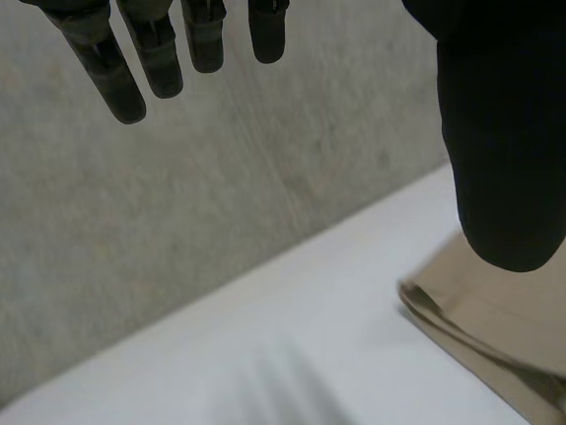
Need the closer of the point at (377,16) and the point at (156,356) to the camera.
A. the point at (156,356)
B. the point at (377,16)
A.

What's the camera's distance to the point at (221,389)?
A. 43 centimeters
B. 65 centimeters
A.

Can you tell how far the point at (155,389) is from the camera?
A. 6 centimeters
B. 12 centimeters
C. 24 centimeters
D. 48 centimeters
D.

